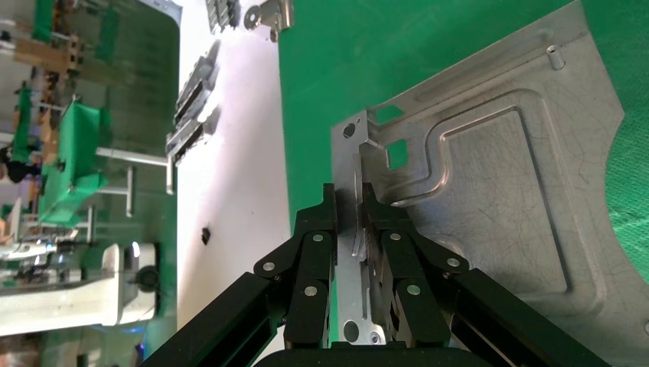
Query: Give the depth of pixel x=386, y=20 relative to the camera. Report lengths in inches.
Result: 9.6
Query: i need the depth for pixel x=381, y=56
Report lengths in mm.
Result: 242
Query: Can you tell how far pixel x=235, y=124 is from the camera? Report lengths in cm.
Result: 53.1
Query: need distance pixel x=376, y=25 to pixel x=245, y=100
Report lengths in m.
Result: 0.320
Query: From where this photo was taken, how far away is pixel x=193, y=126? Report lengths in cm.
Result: 60.7
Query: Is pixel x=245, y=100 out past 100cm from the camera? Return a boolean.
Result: False
